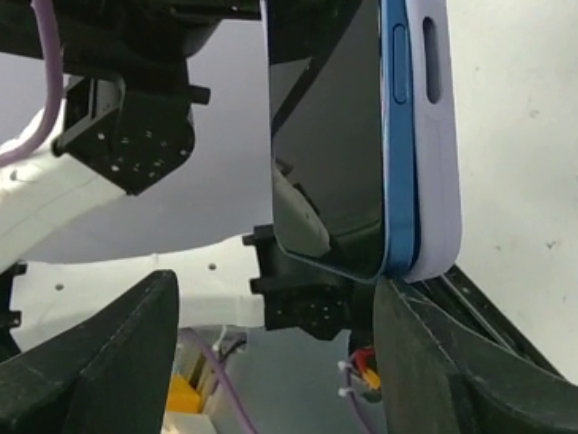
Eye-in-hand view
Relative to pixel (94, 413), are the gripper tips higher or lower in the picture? Higher
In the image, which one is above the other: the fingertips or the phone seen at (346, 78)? The phone seen at (346, 78)
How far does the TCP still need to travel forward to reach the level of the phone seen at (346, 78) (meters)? 0.046m
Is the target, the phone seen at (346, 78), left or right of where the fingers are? Right
